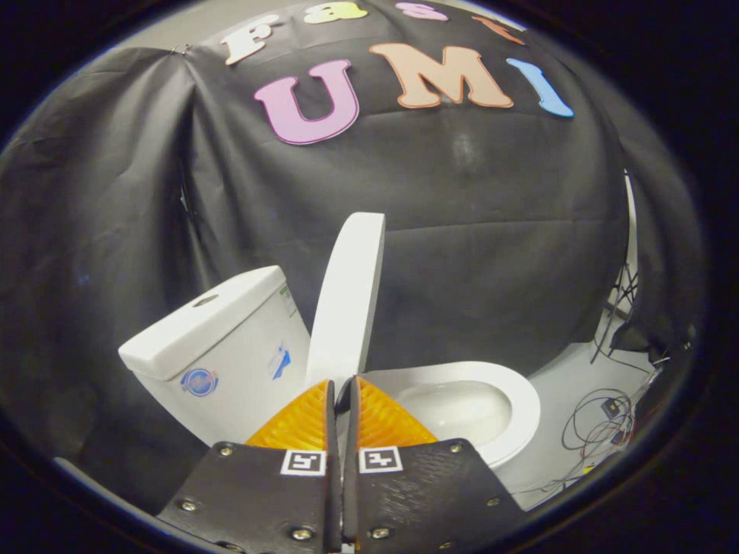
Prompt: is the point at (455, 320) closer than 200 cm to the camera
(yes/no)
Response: Yes

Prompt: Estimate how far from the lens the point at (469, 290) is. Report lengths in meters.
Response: 0.704 m

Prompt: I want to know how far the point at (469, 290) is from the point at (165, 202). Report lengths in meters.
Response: 0.884 m

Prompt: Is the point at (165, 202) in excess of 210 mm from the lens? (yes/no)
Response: Yes

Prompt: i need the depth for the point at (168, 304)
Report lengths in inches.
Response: 17.8 in

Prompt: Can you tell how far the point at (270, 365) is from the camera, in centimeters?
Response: 35.3 cm

